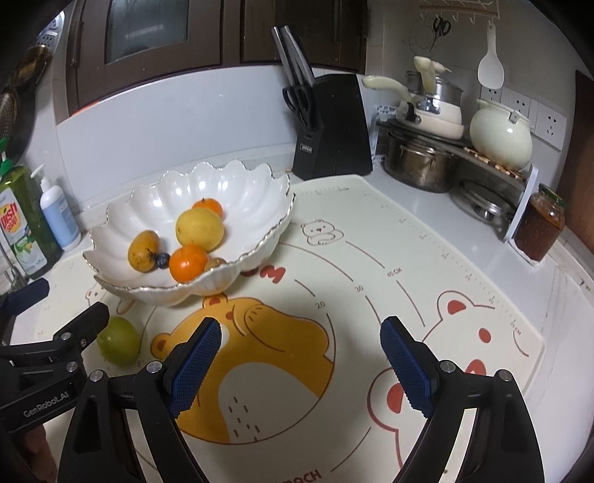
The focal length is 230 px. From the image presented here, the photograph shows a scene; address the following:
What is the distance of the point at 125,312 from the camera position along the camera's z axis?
0.204 meters

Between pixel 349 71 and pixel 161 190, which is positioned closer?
pixel 161 190

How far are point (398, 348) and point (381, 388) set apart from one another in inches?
4.11

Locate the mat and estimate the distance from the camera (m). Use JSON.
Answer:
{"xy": [464, 260], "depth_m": 0.282}

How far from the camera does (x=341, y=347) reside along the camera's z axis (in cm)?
19.2

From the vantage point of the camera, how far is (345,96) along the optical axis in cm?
34.1

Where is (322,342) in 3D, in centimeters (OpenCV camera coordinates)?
(2.0, 7.9, 19.7)

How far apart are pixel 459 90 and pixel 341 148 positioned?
13.25 inches

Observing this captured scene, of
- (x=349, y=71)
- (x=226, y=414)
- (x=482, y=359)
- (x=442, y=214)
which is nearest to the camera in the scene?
(x=226, y=414)

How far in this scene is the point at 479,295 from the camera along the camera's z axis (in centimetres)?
23.1

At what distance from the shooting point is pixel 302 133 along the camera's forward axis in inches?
16.57

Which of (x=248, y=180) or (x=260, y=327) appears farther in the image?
(x=248, y=180)

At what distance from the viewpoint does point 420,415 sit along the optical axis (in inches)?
5.38

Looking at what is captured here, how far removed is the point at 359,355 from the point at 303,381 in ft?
0.183

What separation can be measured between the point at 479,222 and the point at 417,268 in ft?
0.885

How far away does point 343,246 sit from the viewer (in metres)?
0.301

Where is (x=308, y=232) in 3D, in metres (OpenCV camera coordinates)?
(0.012, -0.032, 0.320)

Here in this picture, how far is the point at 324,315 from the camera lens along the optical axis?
0.219 meters
